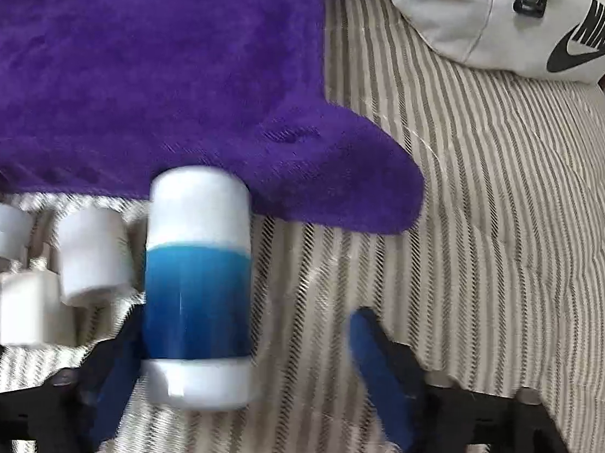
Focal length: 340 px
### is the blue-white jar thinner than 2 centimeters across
No.

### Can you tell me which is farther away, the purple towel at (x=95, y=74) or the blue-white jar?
The purple towel is the more distant one.

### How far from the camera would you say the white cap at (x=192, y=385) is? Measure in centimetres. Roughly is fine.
About 9 centimeters from the camera.

